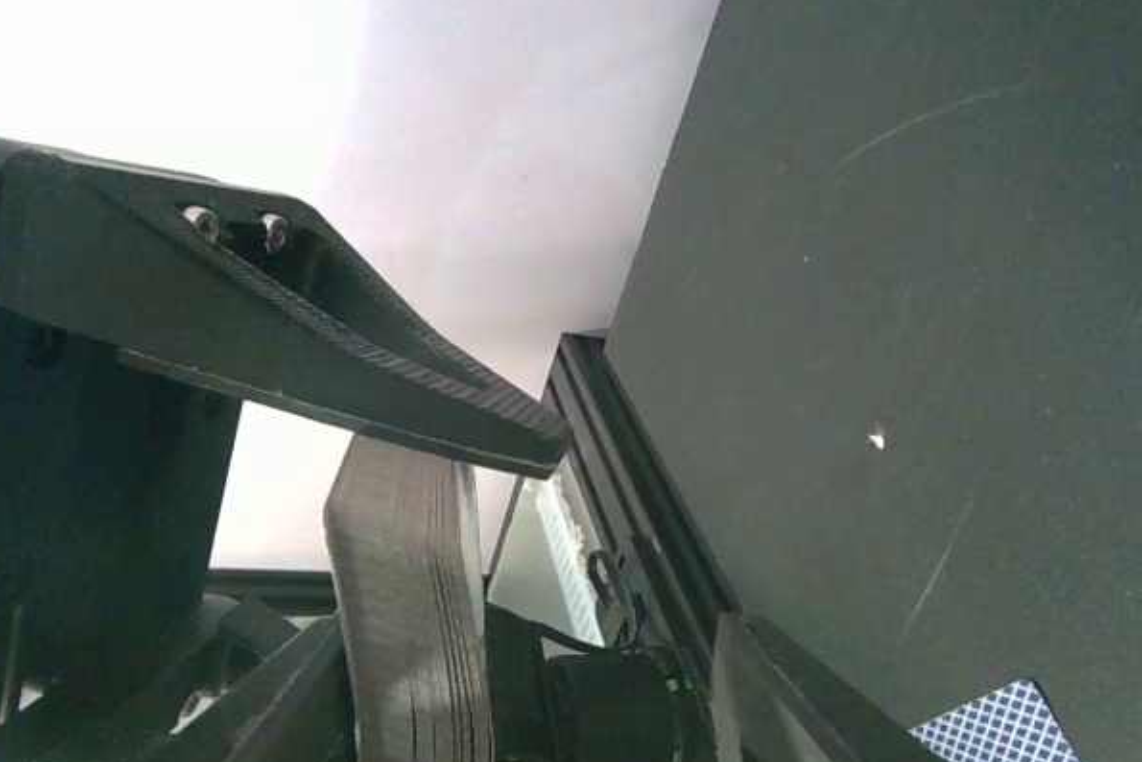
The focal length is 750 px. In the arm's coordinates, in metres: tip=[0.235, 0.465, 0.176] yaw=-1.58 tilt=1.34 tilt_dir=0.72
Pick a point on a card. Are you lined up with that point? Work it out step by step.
Card: at (1027, 755)
Where the gripper would land if lowered vertically: right of the image
Error right in the image ≈ -0.079 m
Error up in the image ≈ -0.024 m
Image right, in the arm's axes = (cos(yaw), sin(yaw)) = (cos(-1.58), sin(-1.58)) = (-0.009, -1.000)
Image up, in the arm's axes = (-sin(yaw), cos(yaw)) = (1.000, -0.009)
Move = error right × image right + error up × image up = -0.079 × (-0.009, -1.000) + (-0.024) × (1.000, -0.009) = (-0.023, 0.079) m
Target = tip + move = (0.235, 0.465) + (-0.023, 0.079) = (0.212, 0.544) m
Distance to move = √((-0.023)² + 0.079²) = 0.082 m
Lined up (within 0.02 m)? 0.082 ≥ 0.02, so no
